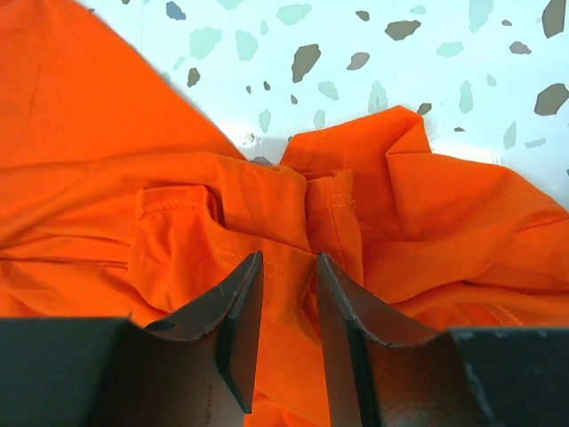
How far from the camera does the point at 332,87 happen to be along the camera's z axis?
0.695ft

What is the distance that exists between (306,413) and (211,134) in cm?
17.8

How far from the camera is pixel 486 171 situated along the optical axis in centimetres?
19.0

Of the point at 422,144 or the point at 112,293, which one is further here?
the point at 112,293

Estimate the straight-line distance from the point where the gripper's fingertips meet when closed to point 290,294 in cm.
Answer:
3.0

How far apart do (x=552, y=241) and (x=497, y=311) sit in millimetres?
45

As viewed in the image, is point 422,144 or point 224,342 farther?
point 422,144

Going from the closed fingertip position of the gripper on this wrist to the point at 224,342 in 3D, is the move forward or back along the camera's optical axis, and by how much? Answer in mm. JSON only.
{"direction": "back", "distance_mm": 78}

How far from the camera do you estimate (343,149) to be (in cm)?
20.8

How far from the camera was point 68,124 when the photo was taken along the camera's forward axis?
0.24m

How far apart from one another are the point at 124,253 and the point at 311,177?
0.14 m

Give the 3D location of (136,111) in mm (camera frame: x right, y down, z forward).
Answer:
(-104, -72, 234)

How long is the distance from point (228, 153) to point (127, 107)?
7.7 cm

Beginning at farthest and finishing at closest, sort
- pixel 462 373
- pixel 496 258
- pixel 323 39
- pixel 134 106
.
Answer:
pixel 134 106 > pixel 323 39 > pixel 496 258 > pixel 462 373

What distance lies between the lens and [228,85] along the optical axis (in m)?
0.22

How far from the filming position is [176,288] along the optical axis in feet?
0.68

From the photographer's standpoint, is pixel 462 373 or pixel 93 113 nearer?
pixel 462 373

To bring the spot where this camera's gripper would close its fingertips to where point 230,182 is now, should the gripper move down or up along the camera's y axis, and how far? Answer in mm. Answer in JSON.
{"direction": "up", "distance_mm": 37}

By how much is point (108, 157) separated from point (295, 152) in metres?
0.13

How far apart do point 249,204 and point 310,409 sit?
120 millimetres

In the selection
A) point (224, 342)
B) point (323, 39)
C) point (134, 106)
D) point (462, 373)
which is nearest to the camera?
point (462, 373)

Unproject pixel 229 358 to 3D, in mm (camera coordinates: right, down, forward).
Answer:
(-13, 29, 73)

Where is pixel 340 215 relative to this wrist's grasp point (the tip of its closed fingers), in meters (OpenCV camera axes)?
(0.027, -0.020, 0.033)

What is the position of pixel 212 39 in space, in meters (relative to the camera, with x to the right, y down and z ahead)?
(-0.050, -0.114, 0.221)

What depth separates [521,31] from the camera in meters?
0.19

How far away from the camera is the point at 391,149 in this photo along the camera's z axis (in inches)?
7.84

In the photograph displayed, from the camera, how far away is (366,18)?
0.20m
